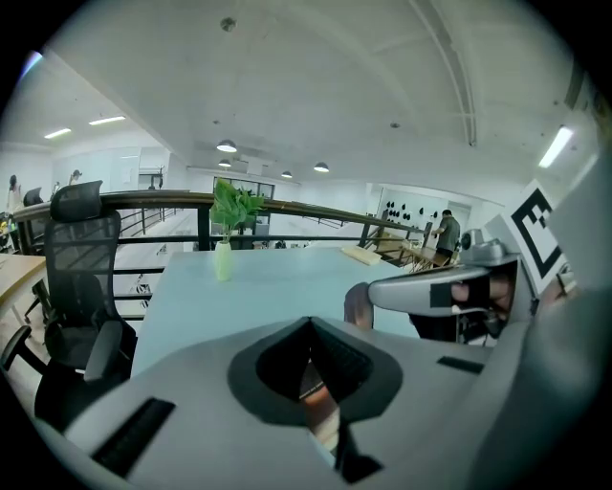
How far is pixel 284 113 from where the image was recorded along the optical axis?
9.482ft

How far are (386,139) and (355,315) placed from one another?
16.479 ft

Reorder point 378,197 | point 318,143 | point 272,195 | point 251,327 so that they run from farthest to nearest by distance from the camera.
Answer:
point 272,195
point 378,197
point 318,143
point 251,327

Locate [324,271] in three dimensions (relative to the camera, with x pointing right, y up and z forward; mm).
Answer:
(79, -118, 633)

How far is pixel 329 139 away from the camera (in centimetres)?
401.1

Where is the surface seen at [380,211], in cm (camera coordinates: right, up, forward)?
(307.6, 139.2, 559.9)

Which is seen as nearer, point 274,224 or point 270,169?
point 270,169

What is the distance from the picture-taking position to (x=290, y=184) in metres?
7.321

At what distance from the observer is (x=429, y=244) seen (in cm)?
410.2

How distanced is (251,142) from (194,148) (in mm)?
2212

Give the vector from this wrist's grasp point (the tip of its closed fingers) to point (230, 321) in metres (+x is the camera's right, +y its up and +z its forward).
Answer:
(-0.180, -0.120, 0.173)

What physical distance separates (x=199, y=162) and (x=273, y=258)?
21.716ft

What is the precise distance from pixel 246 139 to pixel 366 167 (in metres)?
4.252

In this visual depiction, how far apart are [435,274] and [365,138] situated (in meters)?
5.024

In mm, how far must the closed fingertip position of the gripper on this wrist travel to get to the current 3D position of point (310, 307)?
302

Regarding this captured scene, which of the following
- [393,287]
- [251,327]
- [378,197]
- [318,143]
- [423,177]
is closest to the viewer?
[393,287]

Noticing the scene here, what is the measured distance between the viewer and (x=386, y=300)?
0.371 ft

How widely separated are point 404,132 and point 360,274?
14.336 feet

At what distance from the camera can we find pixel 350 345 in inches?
2.43

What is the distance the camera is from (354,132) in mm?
3416

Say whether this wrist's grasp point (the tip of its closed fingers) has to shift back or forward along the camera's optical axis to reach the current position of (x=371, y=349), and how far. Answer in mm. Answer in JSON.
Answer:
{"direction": "back", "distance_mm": 56}

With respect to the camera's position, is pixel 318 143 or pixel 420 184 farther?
pixel 318 143

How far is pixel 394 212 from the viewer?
5.408 metres

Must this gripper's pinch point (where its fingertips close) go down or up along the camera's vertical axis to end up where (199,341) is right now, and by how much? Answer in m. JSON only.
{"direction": "down", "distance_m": 0.135}

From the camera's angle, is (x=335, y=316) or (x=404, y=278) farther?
(x=335, y=316)

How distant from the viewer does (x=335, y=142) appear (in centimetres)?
412.3

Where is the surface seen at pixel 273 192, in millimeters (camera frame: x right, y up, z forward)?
(-1698, 2695, 7081)
